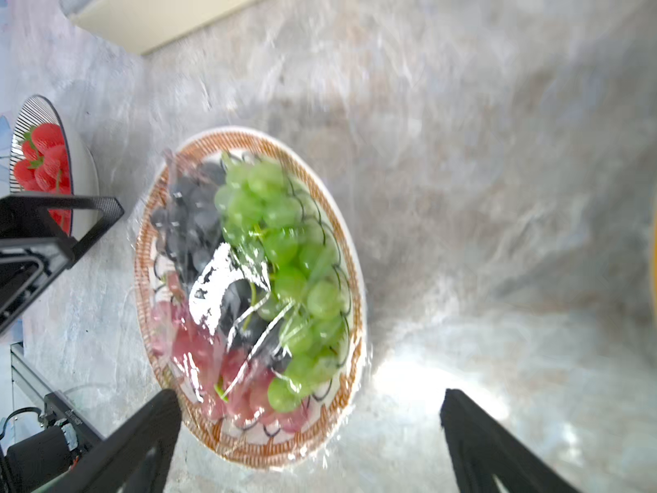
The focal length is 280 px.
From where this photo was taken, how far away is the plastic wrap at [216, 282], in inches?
Approx. 6.5 in.

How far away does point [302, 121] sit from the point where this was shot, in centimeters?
Approx. 18.8 cm.

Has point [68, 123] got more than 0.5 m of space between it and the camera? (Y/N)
N.

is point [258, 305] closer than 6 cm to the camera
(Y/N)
N.

